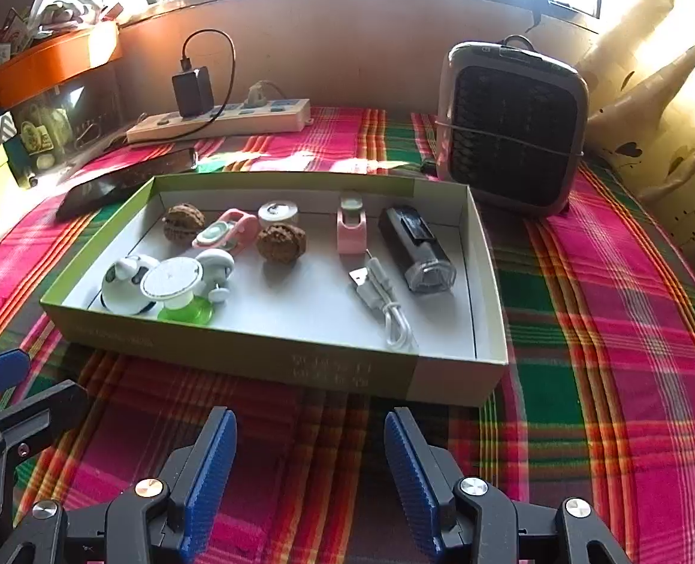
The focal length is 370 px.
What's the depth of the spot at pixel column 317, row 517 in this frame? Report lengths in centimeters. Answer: 12
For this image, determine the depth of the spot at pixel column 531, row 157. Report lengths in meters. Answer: 0.24
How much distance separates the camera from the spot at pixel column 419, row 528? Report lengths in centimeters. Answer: 7
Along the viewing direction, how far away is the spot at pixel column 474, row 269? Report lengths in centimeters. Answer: 21
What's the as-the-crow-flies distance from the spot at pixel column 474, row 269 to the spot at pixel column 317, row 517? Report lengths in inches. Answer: 6
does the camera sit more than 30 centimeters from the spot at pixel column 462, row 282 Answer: no
